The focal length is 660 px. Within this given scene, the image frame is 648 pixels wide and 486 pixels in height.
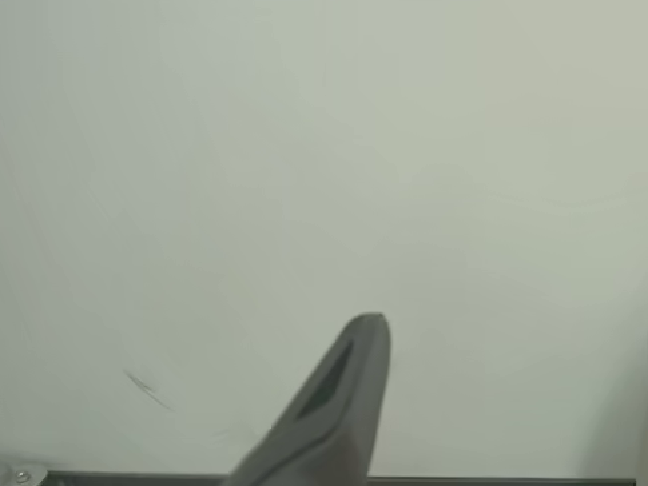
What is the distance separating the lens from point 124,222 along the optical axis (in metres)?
0.626

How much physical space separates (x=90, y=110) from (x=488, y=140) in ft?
1.024

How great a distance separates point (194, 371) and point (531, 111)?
0.418m

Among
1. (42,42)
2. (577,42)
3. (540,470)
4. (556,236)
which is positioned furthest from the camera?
(540,470)

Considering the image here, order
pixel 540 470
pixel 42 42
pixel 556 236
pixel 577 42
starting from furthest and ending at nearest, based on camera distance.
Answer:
1. pixel 540 470
2. pixel 42 42
3. pixel 556 236
4. pixel 577 42

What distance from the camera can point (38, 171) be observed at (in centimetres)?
62.6

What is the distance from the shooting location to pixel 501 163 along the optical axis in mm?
495

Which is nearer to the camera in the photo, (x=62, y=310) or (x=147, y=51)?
(x=147, y=51)

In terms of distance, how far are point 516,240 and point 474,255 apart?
0.122 ft

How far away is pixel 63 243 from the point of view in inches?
25.89

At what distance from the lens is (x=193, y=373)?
69.6 cm

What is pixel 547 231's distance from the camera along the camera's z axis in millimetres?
509

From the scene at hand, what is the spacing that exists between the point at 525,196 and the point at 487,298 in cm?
10.1

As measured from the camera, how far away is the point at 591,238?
1.638 feet

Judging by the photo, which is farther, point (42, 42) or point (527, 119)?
point (42, 42)

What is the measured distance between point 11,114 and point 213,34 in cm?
19.4

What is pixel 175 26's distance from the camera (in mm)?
526

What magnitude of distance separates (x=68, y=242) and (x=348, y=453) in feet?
2.019

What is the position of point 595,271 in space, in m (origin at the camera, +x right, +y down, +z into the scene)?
(0.218, 0.021, 0.512)

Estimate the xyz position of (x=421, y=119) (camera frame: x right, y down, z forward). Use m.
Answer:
(0.072, -0.092, 0.499)

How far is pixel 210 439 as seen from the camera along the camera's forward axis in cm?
73.9

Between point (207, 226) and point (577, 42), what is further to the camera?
point (207, 226)

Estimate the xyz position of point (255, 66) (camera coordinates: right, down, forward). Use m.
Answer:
(-0.047, -0.128, 0.521)
